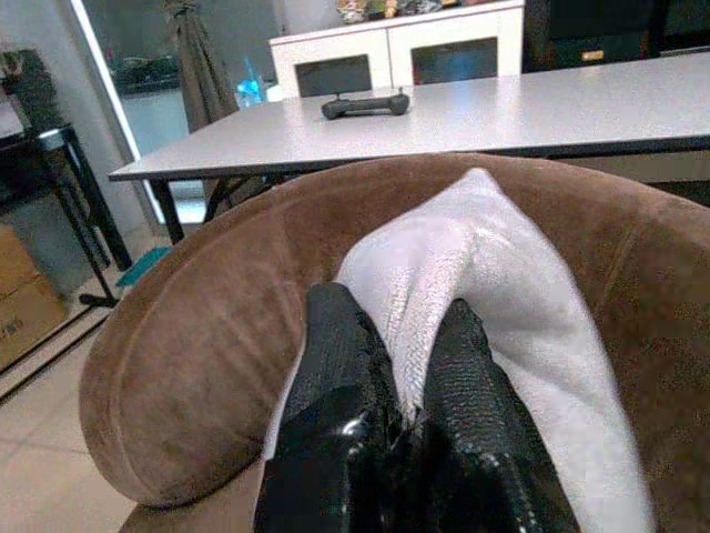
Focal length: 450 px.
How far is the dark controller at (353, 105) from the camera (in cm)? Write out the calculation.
True size ≈ 20.4 cm
Opposite edges: (321, 108), (409, 102)
Apparent size = √((409 - 321)² + (108 - 102)²) = 88 px
Depth = focal length · true size / apparent size = 450 · 20.4 / 88 = 104.3 cm
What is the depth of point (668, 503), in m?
0.444
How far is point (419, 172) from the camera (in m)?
0.653
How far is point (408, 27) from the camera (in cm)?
127.8
